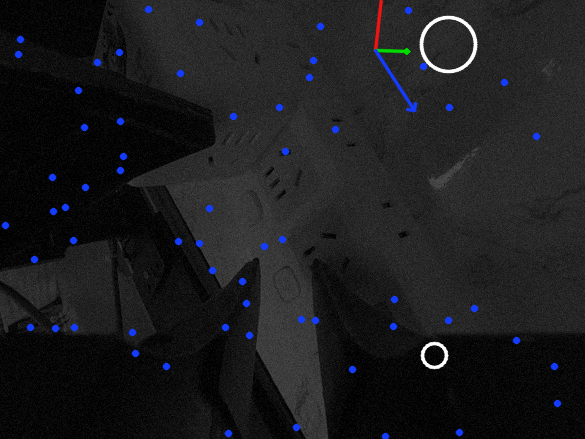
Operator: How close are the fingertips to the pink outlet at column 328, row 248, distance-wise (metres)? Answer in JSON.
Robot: {"answer_m": 0.020}
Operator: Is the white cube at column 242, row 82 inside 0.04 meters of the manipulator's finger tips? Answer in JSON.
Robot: {"answer": false}
